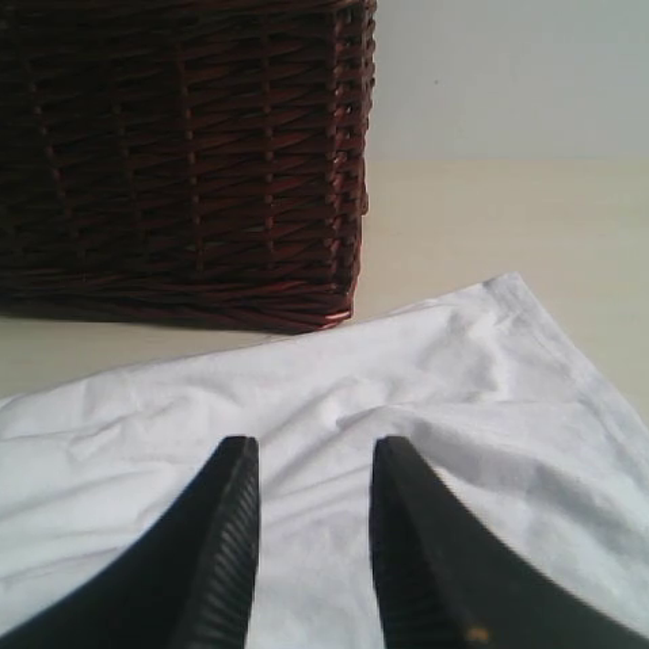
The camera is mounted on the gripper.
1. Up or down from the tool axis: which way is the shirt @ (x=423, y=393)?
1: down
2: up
1
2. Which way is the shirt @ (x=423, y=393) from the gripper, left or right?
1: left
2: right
2
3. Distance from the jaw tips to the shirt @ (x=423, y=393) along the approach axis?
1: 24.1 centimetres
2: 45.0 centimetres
1
